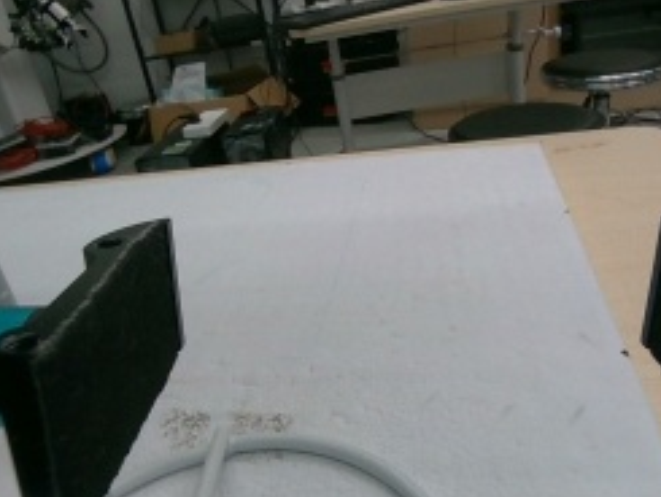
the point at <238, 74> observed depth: 117.2 in.
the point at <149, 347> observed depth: 3.6 in.
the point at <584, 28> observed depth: 97.9 in.
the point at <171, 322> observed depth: 4.0 in.
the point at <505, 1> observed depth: 55.3 in.
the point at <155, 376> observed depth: 3.7 in.
